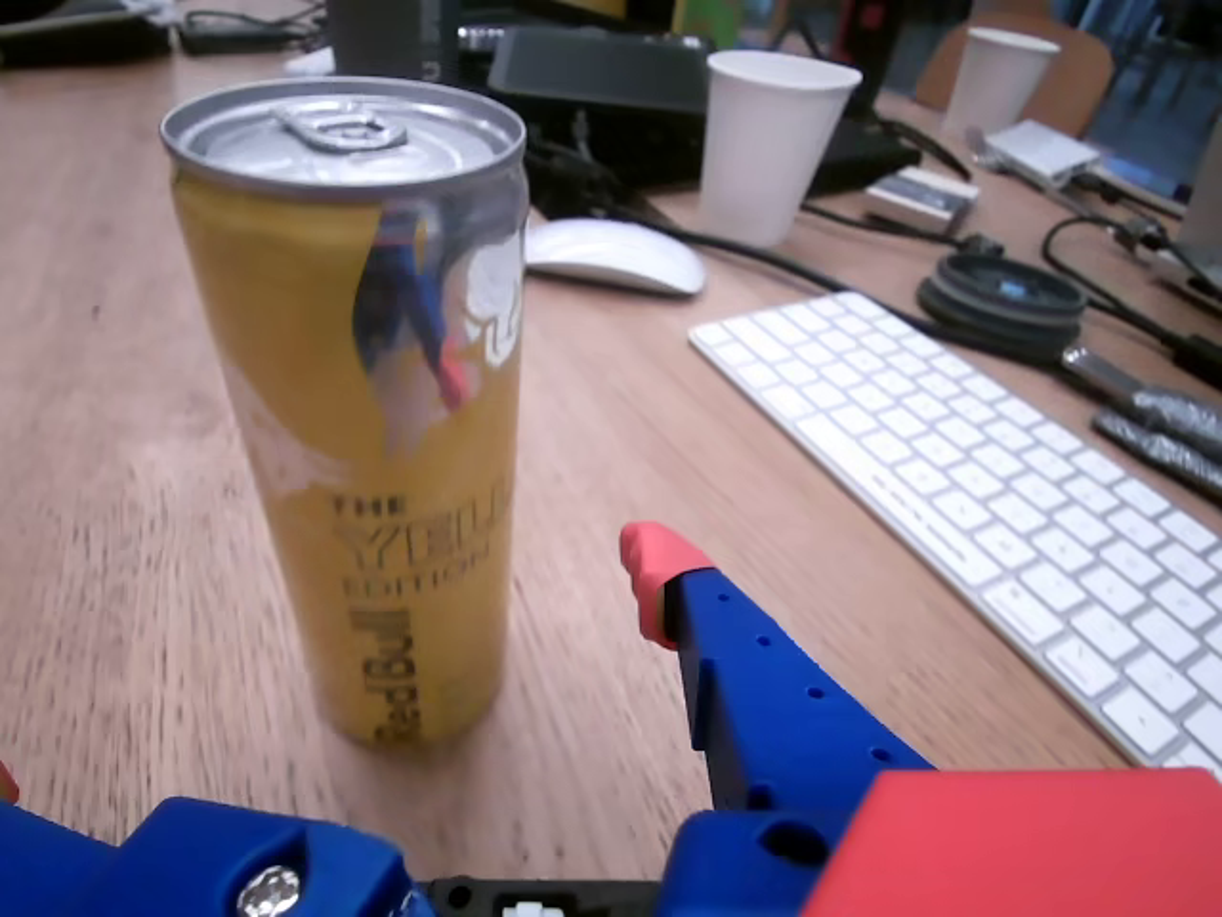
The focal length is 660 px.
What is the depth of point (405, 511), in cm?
12.7
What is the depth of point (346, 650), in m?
0.15
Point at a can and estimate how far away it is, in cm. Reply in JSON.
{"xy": [365, 402], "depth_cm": 11.0}
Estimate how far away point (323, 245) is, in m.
0.09
